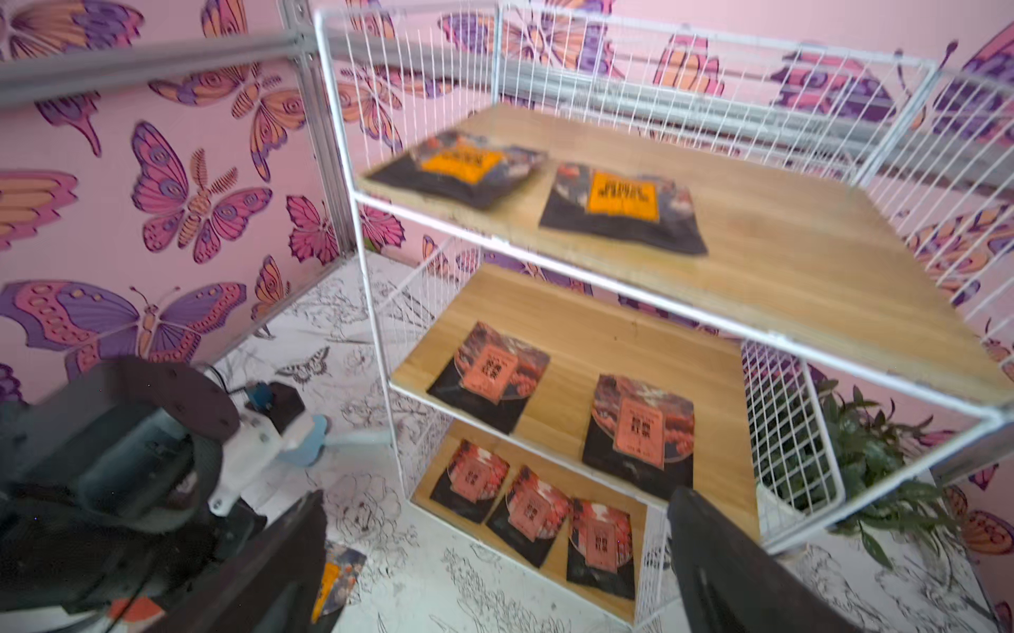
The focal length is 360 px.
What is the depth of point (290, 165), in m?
0.70
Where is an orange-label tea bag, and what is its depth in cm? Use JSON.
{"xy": [639, 440], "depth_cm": 27.7}
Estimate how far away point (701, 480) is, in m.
0.26
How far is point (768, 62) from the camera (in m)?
0.42
